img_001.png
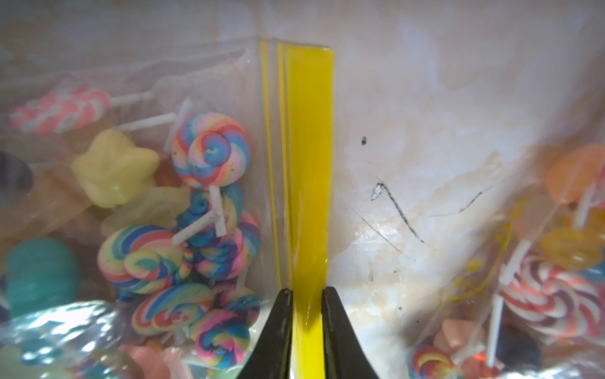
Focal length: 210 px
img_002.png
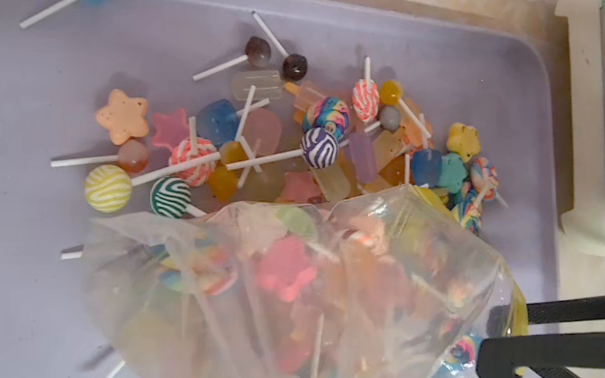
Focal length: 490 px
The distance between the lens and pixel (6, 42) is twenty-two centimetres.
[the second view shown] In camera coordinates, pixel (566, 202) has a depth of thirty-five centimetres.
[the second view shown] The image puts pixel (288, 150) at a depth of twenty-seven centimetres.
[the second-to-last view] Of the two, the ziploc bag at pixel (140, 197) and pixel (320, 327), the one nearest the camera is the ziploc bag at pixel (140, 197).
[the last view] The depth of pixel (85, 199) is twenty-three centimetres.
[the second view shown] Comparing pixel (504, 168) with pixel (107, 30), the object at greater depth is pixel (504, 168).
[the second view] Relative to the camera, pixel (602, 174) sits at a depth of thirty-one centimetres.
